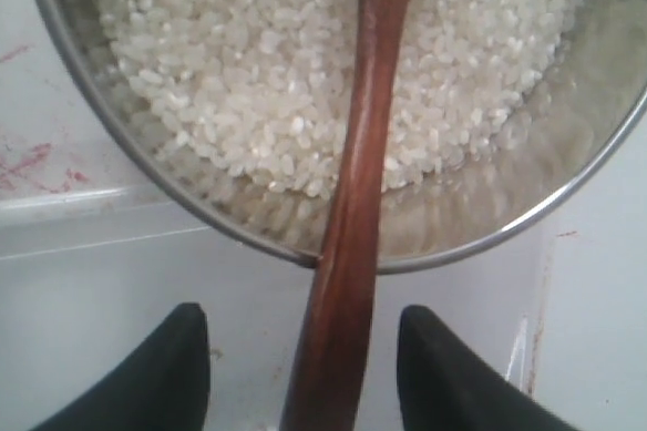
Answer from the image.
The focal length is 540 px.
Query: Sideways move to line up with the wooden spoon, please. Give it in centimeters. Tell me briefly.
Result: 0.6 cm right, more or less.
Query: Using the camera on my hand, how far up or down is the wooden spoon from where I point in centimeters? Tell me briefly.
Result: Jog 0.2 cm up.
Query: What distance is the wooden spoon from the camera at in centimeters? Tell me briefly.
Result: 12.0 cm.
